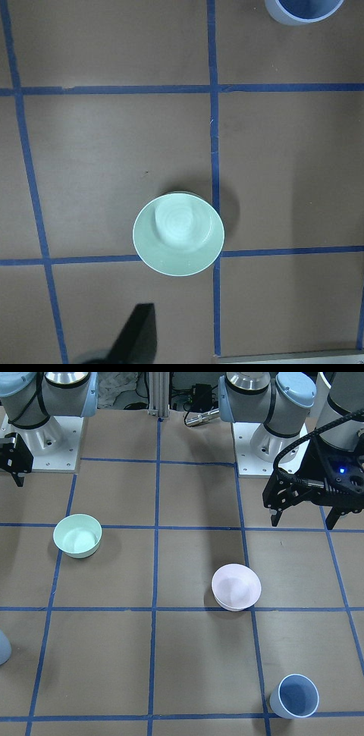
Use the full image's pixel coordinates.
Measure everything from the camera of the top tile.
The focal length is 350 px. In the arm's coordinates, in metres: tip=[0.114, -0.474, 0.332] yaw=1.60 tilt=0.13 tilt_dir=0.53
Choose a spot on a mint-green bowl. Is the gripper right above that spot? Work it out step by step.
Mint-green bowl: at (178, 234)
Spot straight below the gripper: (227, 168)
Offset right in the image ≈ -0.074 m
Offset up in the image ≈ -0.096 m
Image right, in the arm's axes = (cos(yaw), sin(yaw)) = (cos(1.60), sin(1.60)) = (-0.029, 1.000)
Image up, in the arm's axes = (-sin(yaw), cos(yaw)) = (-1.000, -0.029)
Move = offset right × image right + offset up × image up = -0.074 × (-0.029, 1.000) + (-0.096) × (-1.000, -0.029) = (0.098, -0.071) m
Goal = tip + move = (0.114, -0.474) + (0.098, -0.071) = (0.212, -0.545) m
Distance to move = √(0.098² + (-0.071)²) = 0.121 m
Lined up (within 0.02 m)? 0.121 ≥ 0.02, so no
